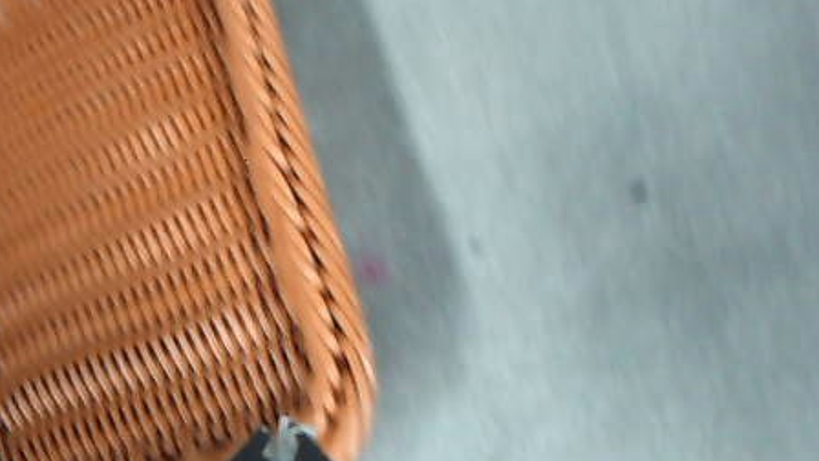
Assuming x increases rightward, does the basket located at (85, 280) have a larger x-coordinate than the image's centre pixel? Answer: No.
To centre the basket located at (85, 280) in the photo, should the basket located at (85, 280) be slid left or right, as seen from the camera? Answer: Right.
